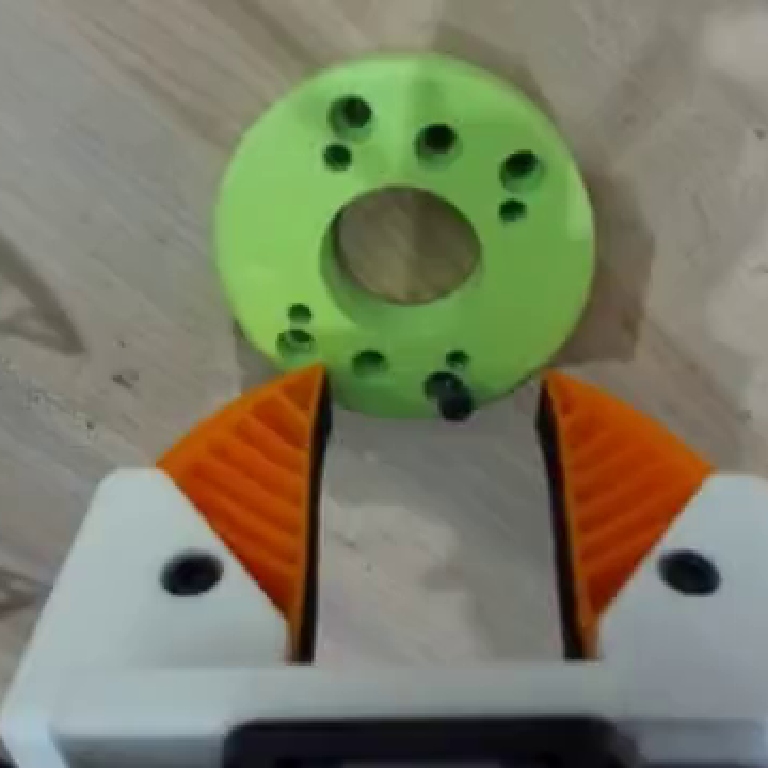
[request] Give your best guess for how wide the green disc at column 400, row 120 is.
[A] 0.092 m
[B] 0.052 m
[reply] A
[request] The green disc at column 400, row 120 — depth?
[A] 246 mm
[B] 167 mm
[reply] B
